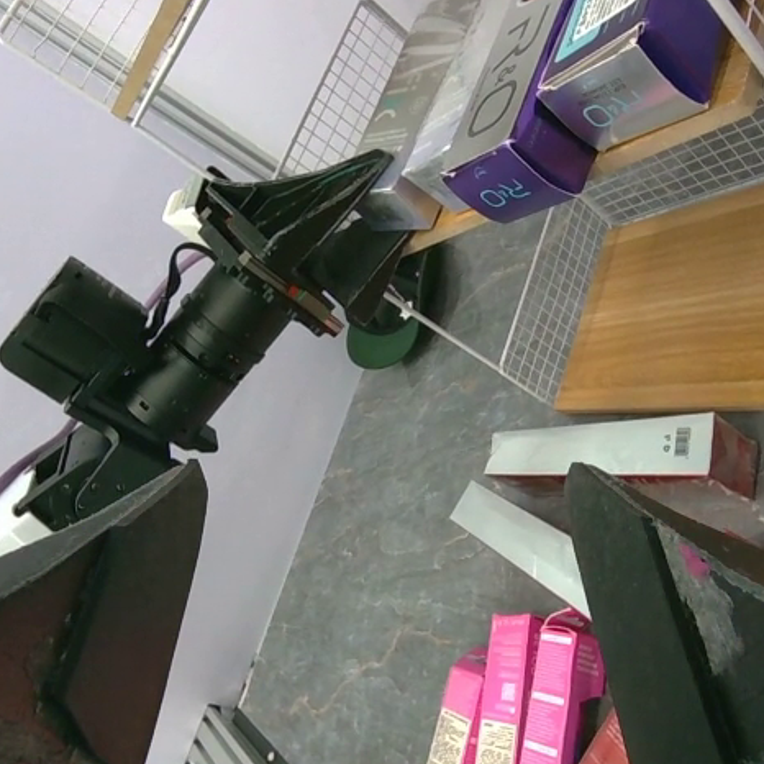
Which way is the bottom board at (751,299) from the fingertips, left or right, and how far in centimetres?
right by 25.9
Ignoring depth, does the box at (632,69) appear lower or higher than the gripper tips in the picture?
higher
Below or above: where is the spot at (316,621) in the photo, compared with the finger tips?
below
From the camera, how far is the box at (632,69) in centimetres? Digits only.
20.4
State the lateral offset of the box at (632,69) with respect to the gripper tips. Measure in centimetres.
right by 8.0
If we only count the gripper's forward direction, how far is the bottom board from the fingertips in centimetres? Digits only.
26.0
